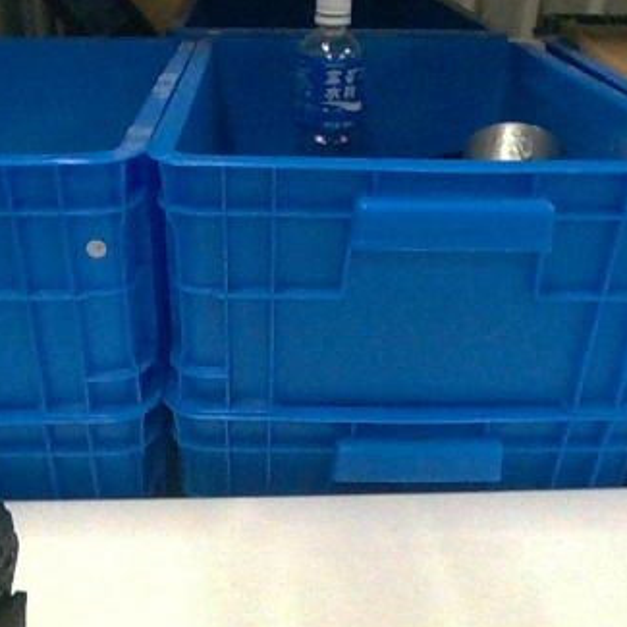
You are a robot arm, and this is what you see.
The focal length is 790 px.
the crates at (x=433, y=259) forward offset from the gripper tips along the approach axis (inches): 12.6
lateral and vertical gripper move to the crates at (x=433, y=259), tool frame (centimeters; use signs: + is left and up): (-7.9, -10.2)
